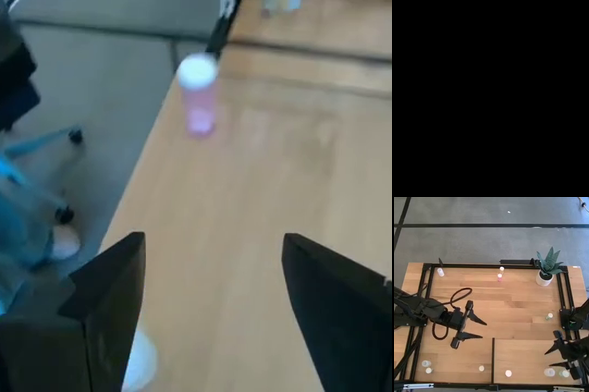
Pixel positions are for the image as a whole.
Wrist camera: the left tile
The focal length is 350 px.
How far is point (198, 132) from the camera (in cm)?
28.8
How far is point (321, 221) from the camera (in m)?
0.24
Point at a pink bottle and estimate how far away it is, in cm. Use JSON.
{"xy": [197, 92], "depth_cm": 24.8}
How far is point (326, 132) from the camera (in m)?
0.28
